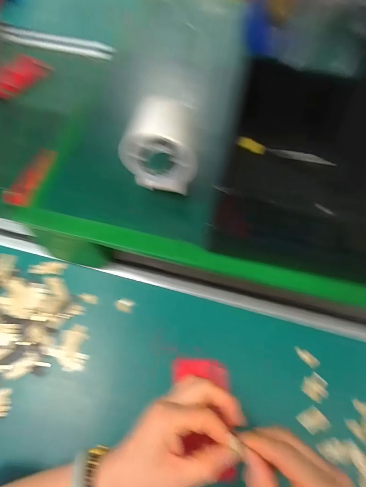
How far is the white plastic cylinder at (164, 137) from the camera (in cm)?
30.4
